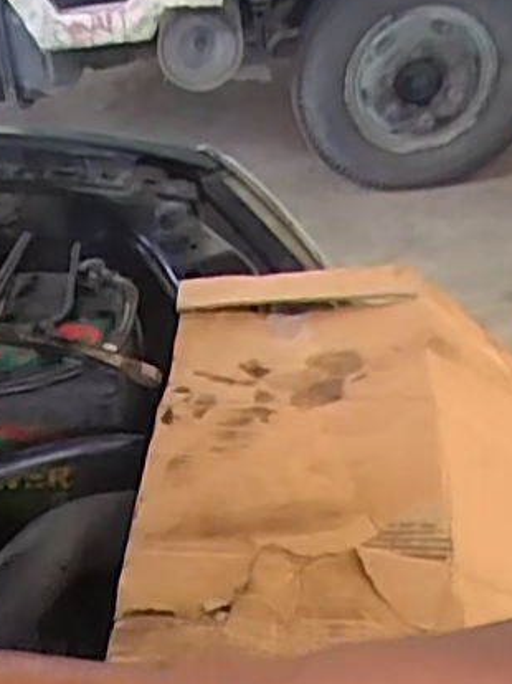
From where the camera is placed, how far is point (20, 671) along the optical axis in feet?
0.887

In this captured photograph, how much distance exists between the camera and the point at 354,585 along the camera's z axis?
530mm

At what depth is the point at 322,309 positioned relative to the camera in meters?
0.778

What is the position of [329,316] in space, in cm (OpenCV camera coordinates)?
(5.8, -1.9, 77.2)

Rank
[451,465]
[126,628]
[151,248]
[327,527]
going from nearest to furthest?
[126,628] < [327,527] < [451,465] < [151,248]

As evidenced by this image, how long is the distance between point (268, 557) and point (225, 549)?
2.7 cm

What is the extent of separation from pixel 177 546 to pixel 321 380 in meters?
0.202

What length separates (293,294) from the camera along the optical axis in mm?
790

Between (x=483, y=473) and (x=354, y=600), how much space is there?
0.182m

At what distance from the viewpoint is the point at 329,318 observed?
77.0cm

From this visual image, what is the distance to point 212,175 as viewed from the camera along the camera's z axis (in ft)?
3.134

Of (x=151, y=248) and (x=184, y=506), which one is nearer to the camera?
(x=184, y=506)

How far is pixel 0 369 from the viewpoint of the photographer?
695 mm

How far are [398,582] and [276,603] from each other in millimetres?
71

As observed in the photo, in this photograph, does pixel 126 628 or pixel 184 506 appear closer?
pixel 126 628

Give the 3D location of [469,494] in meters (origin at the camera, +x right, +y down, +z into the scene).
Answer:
(0.141, 0.102, 0.628)

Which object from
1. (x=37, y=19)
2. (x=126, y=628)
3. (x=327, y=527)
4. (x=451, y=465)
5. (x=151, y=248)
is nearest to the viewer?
(x=126, y=628)

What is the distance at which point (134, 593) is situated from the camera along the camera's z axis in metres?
0.517

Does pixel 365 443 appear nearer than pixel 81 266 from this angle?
Yes

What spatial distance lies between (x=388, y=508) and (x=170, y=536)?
0.143 metres

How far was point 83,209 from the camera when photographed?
0.940m

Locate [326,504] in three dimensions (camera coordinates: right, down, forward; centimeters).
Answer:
(4.5, 10.5, 59.7)

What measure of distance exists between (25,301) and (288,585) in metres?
0.379
